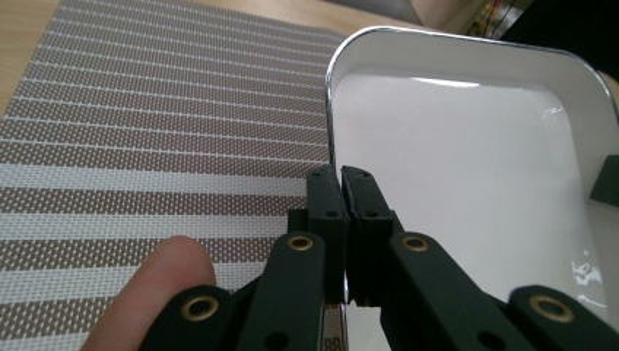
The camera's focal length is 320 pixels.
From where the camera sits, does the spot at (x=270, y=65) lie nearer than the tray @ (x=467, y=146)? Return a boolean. false
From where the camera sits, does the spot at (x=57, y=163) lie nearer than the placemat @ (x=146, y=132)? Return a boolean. true
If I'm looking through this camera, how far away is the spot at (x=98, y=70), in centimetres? Close to 17.3 centimetres.
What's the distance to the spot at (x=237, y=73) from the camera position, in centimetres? That's 20.7 centimetres.
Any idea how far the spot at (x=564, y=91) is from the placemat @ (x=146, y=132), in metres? Best guess: 0.231 metres.
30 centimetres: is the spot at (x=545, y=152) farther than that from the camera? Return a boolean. false
